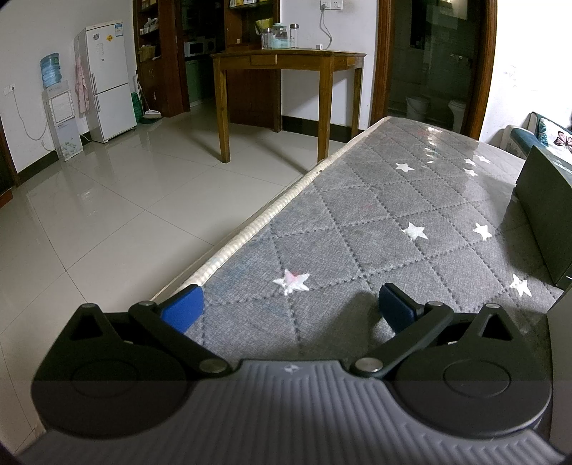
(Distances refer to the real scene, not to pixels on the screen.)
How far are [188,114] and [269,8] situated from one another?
178.5cm

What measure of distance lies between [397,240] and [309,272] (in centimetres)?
7.9

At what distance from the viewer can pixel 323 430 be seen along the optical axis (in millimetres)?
40

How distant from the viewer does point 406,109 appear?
3.017 m

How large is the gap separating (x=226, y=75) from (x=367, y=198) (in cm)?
277.7

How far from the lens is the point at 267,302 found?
16.2 centimetres

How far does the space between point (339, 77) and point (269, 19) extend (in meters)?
0.853

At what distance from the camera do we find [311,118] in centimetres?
229.6

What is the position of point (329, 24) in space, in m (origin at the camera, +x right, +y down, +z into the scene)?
(0.305, -1.576, 1.625)

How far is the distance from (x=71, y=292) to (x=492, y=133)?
2.746 meters

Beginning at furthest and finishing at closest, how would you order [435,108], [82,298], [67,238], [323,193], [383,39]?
[435,108]
[383,39]
[67,238]
[82,298]
[323,193]

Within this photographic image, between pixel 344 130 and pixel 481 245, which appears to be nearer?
pixel 481 245

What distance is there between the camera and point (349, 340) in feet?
0.458

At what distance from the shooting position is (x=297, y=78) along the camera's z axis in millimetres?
2108

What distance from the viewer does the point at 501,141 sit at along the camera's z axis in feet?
4.704

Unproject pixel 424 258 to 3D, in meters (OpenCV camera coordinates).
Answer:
(0.104, 0.023, 0.188)

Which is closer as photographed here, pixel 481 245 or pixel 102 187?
pixel 481 245

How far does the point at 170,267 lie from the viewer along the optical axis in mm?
1081

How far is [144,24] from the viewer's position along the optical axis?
7.955 ft

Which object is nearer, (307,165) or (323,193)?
(323,193)

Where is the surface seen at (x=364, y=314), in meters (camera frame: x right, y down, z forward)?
(0.045, 0.052, 0.153)

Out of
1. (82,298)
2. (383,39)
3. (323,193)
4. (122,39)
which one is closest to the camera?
(323,193)

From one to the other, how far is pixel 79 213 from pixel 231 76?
1.966 meters
